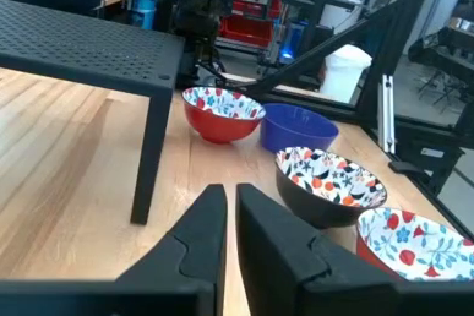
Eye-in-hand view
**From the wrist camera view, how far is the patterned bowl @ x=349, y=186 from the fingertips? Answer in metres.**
0.37 m, roughly.

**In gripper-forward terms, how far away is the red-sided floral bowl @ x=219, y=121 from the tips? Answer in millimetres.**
413 mm ahead.

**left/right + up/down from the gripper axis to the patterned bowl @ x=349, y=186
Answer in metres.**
To center the patterned bowl @ x=349, y=186 on the tool axis, the gripper moves 0.16 m to the right and 0.15 m down.

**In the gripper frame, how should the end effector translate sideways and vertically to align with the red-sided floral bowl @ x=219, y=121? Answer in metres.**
It's 0.02 m to the right and 0.11 m down in the gripper's frame.

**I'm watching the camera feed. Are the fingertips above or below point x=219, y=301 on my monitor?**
In the photo, the fingertips are above point x=219, y=301.

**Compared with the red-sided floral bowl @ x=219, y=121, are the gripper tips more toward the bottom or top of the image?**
The gripper tips are closer to the bottom edge than the red-sided floral bowl @ x=219, y=121.

